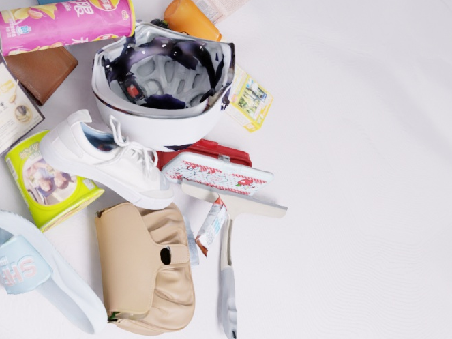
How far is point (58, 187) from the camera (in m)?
0.854
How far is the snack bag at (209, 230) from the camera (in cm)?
101.7
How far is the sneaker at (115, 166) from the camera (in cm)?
90.5
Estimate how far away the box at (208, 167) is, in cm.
107.9
